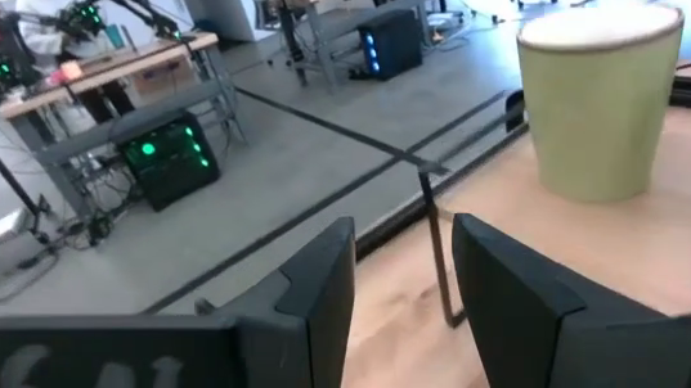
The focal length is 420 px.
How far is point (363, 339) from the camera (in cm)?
42.8
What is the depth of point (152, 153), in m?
2.496
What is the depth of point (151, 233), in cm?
236.3
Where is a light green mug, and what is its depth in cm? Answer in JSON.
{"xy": [597, 52], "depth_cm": 24.5}
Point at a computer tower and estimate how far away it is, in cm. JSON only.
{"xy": [391, 32], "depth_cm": 340.2}
